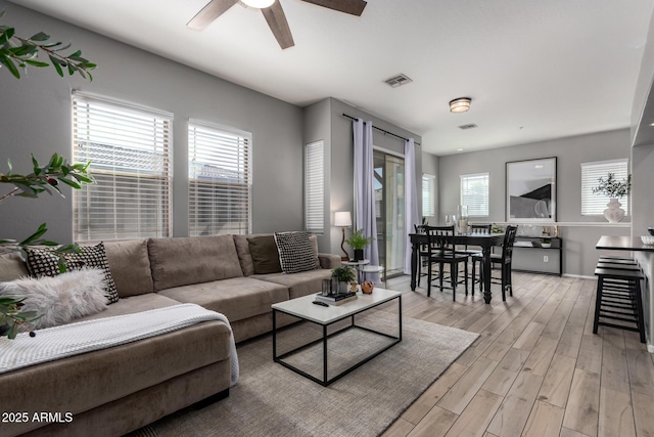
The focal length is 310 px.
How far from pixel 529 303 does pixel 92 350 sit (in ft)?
14.8

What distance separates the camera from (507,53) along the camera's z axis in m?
3.04

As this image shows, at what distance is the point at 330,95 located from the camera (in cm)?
420

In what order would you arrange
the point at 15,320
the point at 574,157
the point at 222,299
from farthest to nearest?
the point at 574,157
the point at 222,299
the point at 15,320

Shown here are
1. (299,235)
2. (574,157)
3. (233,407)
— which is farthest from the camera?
(574,157)

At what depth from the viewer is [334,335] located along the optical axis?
289 cm

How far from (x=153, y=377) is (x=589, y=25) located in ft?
13.2

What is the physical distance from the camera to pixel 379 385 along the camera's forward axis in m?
2.07

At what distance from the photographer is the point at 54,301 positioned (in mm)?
1855

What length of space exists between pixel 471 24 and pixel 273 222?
3034 mm

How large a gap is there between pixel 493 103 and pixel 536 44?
1.54 meters

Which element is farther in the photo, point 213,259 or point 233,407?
point 213,259

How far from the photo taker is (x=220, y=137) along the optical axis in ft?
12.2

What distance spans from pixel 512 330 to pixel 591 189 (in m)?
4.42

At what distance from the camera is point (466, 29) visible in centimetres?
269

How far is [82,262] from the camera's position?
2.23m

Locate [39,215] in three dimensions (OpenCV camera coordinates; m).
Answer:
(-2.33, -0.02, 2.53)

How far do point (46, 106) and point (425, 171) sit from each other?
6.74m

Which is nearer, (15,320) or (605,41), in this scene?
(15,320)

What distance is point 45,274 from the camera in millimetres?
2102

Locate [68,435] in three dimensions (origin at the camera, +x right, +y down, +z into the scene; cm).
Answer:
(-113, 95, 137)

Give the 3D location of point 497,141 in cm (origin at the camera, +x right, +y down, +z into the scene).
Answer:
(350, -158, 642)

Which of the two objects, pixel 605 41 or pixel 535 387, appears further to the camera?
pixel 605 41
